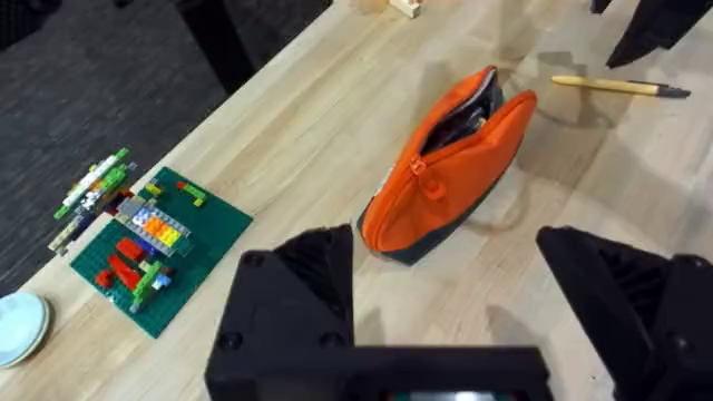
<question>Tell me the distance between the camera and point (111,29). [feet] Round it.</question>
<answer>8</answer>
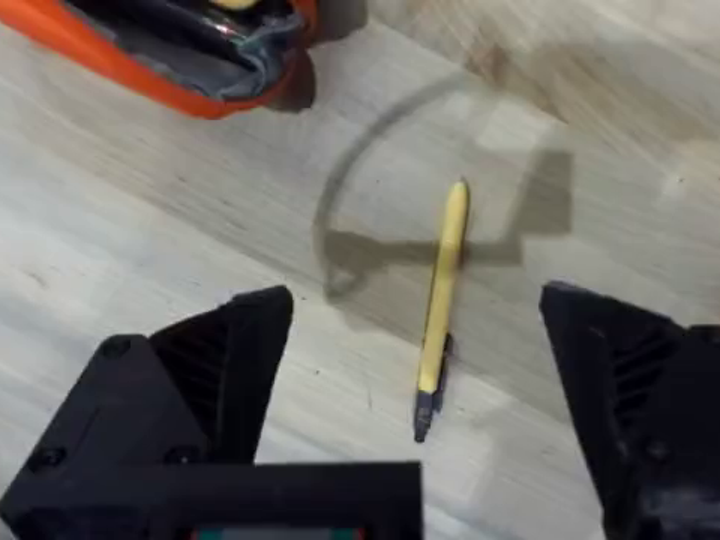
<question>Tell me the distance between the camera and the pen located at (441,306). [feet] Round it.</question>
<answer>1</answer>
